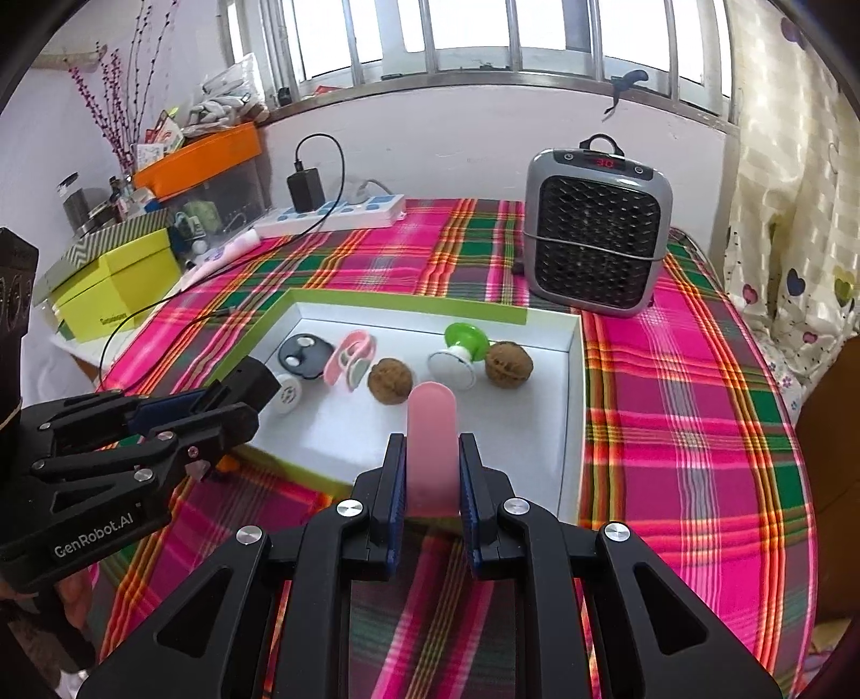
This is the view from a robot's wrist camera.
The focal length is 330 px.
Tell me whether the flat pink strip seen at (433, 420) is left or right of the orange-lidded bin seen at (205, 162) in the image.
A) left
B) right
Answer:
B
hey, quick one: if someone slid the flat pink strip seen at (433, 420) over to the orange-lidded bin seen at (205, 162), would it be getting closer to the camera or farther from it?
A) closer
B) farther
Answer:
B
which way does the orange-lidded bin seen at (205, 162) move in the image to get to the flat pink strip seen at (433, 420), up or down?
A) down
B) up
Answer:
A
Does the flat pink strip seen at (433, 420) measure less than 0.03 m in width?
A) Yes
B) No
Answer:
A
